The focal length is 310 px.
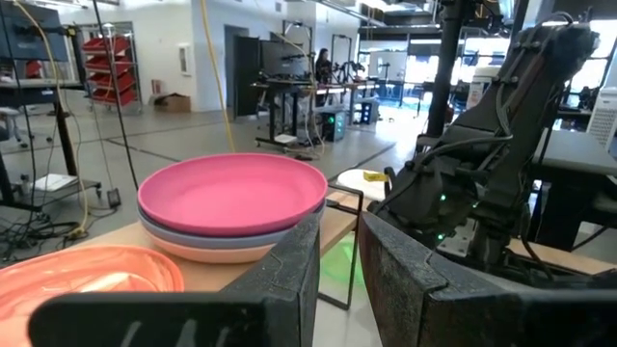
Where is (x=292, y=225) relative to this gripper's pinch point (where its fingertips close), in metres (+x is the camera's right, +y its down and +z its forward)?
(-0.027, 0.024, 0.170)

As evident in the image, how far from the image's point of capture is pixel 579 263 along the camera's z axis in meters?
0.56

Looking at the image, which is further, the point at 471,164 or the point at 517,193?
the point at 517,193

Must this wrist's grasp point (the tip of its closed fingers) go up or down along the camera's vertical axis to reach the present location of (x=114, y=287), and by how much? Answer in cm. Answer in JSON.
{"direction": "down", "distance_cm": 6.9}

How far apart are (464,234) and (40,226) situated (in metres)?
2.54

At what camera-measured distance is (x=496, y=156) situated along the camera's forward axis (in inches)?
14.64

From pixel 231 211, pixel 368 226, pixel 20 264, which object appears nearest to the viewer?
pixel 368 226

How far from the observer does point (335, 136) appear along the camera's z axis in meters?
4.48

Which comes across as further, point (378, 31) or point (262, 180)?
point (378, 31)

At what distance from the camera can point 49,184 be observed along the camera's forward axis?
228.7cm

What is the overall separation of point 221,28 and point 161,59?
124.0 cm

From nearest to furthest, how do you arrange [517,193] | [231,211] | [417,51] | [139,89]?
[231,211], [517,193], [417,51], [139,89]

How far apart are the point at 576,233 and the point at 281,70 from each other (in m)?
3.79

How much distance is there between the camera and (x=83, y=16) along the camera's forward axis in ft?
15.15

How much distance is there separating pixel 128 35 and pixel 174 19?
90.8 centimetres

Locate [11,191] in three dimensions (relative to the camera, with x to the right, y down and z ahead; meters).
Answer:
(-2.165, 0.107, 2.230)

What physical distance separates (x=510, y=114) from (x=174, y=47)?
5.96 metres

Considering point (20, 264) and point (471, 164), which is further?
point (471, 164)

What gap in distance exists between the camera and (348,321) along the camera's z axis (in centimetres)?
42.2

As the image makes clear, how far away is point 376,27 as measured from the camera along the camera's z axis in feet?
14.62

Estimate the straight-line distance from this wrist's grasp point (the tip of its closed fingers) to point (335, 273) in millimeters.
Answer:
429

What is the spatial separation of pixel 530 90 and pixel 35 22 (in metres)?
2.76

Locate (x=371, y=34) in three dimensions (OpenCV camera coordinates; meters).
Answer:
(0.876, -2.060, 4.496)

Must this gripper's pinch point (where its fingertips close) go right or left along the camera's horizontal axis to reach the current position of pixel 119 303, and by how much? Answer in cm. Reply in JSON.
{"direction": "left", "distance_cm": 3.1}

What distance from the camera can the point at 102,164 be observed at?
321.3 cm

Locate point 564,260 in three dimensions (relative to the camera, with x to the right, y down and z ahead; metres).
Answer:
(0.466, 0.155, 0.568)

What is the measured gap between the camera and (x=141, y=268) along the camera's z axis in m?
0.25
